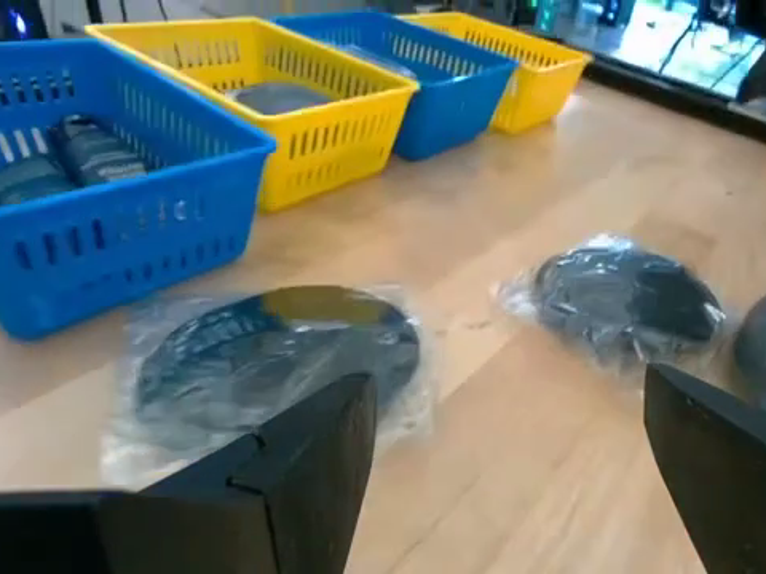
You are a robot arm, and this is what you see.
[request] How far does the hand need to go straight ahead to be even with the blue bin located at x=59, y=255?
[reply] 6.4 cm
[request] how much do we translate the arm in the plane perpendicular to the gripper's axis to target the blue bin located at x=59, y=255
[reply] Left by 14.1 cm, then up by 1.0 cm
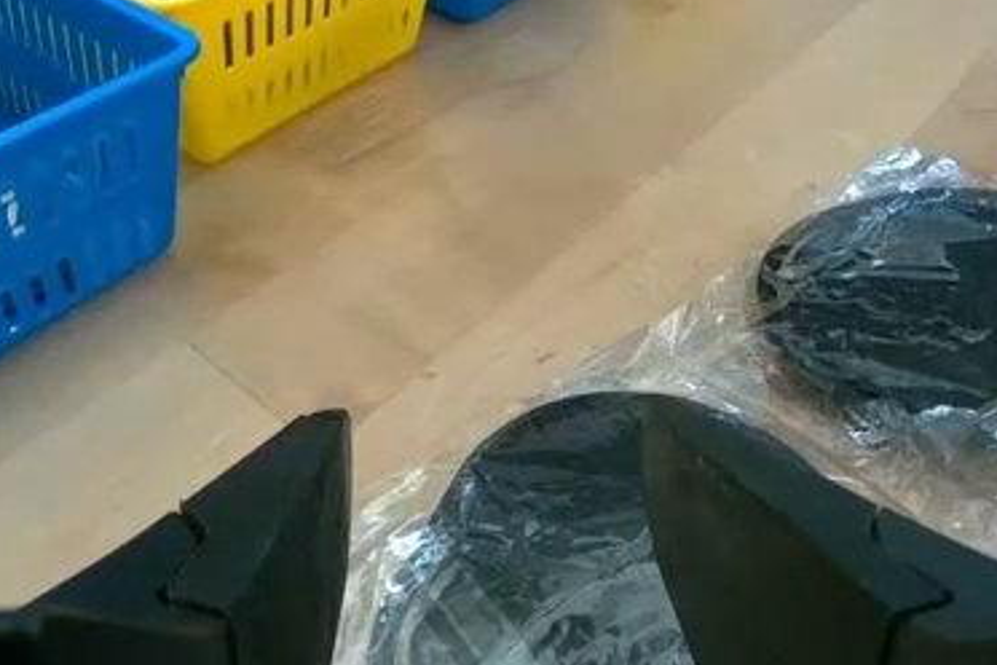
[request] How far does the hand need to go straight ahead to be even with the dark disc located at x=971, y=298?
[reply] 7.8 cm
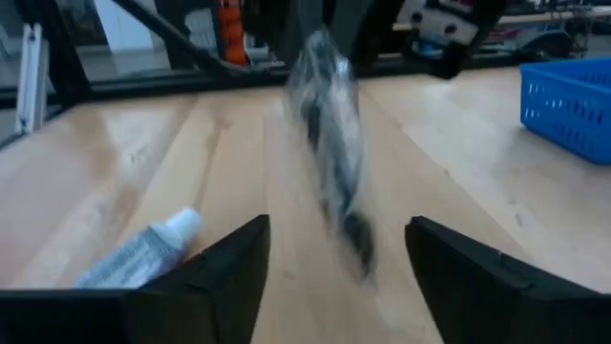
[request] How far does the hand need to go straight ahead to be even with the bottle?
[reply] 3.8 cm
